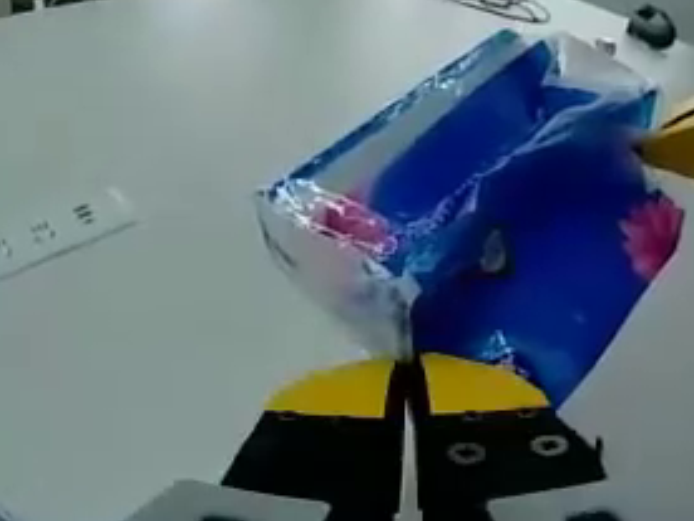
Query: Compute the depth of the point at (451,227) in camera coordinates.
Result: 5.3 inches
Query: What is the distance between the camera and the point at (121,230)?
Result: 16.3 inches
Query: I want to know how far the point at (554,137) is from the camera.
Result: 6.0 inches
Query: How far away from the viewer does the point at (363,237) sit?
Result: 5.3 inches
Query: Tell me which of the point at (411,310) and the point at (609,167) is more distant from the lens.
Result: The point at (609,167)
